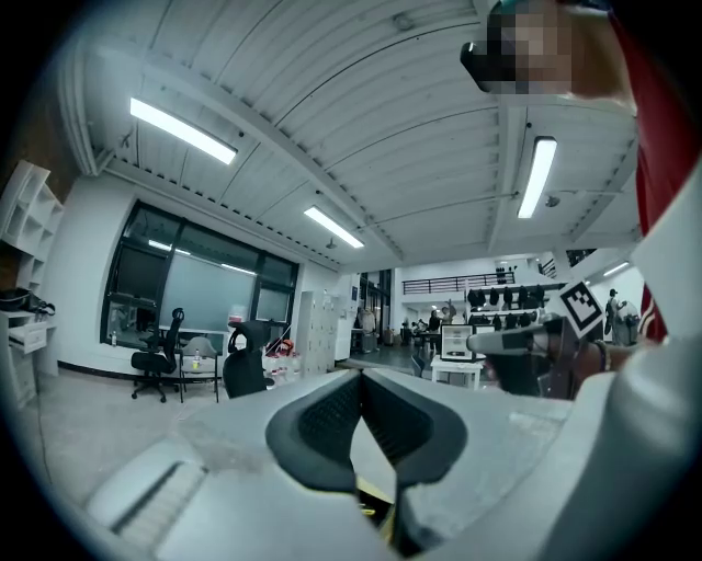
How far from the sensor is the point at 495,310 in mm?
2083

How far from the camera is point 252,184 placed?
72.15 inches

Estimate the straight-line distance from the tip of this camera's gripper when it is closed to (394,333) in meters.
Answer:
5.53

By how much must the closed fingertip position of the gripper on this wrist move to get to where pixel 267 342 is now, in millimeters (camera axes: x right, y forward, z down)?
(-502, 732, 266)

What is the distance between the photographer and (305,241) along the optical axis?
3438 mm

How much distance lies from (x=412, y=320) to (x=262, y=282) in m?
4.55

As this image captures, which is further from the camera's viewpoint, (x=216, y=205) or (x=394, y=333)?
(x=394, y=333)

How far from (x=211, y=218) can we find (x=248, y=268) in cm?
119.5

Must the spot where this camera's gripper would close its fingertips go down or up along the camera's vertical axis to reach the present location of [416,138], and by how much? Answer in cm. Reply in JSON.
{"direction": "up", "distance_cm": 143.8}

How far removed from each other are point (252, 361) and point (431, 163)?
231.6 cm

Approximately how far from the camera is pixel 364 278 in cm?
479.6

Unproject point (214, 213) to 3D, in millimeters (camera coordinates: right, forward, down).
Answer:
(-2307, 2111, -1193)

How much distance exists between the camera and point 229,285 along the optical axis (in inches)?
104.88

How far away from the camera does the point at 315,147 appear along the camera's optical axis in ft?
4.52

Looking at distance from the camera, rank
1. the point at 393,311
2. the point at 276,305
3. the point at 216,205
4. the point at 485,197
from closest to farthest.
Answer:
the point at 485,197 < the point at 216,205 < the point at 276,305 < the point at 393,311

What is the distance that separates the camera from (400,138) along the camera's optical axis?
4.028 feet

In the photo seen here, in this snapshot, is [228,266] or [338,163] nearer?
[338,163]

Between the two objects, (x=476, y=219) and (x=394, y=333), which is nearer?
(x=476, y=219)

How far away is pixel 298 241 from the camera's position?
11.347 feet

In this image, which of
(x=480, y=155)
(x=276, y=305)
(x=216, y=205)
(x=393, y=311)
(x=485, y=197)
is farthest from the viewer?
(x=393, y=311)

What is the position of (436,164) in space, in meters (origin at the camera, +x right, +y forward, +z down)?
(0.868, 1.451, -1.304)

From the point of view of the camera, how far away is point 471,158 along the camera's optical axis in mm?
1262

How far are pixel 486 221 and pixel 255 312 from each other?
448.3cm

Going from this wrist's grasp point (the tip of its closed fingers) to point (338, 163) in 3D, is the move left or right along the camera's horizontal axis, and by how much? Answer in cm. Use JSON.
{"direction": "left", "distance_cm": 19.4}

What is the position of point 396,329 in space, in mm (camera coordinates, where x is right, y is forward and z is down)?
(1303, 5074, 1386)

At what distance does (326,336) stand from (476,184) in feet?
12.29

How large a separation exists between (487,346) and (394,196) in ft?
7.45
